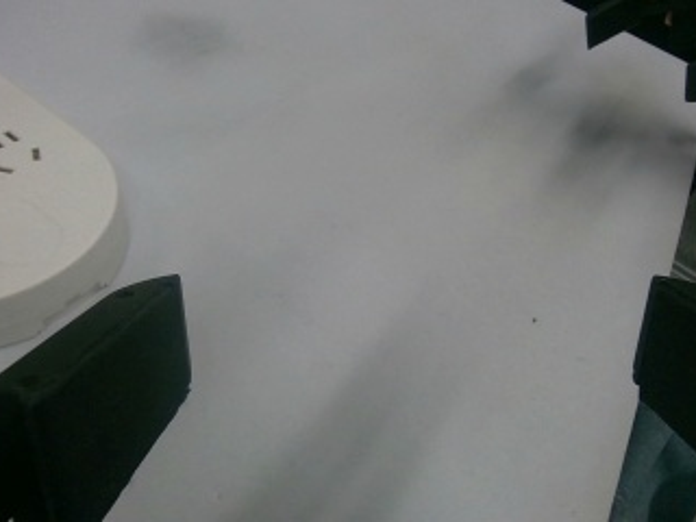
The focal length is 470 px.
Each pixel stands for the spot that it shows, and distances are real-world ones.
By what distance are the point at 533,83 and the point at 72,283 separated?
1.197ft

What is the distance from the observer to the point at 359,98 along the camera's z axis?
322 millimetres

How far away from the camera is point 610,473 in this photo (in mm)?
199

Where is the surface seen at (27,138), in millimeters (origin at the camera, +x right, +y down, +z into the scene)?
(-133, -51, 200)

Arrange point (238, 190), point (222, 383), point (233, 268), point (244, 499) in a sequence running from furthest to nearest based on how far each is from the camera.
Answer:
point (238, 190) > point (233, 268) > point (222, 383) > point (244, 499)

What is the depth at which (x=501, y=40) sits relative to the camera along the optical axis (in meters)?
0.418

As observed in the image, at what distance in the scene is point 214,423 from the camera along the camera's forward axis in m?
0.181

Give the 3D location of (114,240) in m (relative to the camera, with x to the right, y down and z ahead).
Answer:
(-0.094, -0.008, 0.194)

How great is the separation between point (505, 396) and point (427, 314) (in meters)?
0.052

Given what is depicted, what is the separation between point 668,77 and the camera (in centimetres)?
45.1

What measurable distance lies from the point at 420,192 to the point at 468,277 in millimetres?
62

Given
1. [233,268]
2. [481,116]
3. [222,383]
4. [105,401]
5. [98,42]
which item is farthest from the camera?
[481,116]

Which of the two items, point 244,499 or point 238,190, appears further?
point 238,190

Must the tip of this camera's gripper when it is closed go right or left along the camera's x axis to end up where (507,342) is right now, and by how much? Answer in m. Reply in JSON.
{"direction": "right", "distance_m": 0.064}

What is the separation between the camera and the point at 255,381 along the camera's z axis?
0.635 feet

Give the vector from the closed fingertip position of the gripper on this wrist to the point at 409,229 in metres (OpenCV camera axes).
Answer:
(0.020, -0.025, 0.148)

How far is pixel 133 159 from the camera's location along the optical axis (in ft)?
0.814

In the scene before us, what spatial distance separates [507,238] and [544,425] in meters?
0.110

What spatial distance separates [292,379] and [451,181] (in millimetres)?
162

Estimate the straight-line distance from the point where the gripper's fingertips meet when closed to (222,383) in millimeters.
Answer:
109

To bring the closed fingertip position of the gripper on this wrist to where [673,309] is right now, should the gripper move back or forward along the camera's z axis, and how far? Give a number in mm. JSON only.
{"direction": "back", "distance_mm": 36}

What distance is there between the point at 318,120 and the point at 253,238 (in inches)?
4.10

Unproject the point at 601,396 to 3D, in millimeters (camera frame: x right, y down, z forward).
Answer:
(122, 65, 221)

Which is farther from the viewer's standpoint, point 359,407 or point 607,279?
point 607,279

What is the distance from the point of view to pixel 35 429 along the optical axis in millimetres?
57

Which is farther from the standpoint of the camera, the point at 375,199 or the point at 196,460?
the point at 375,199

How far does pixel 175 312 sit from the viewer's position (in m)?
0.084
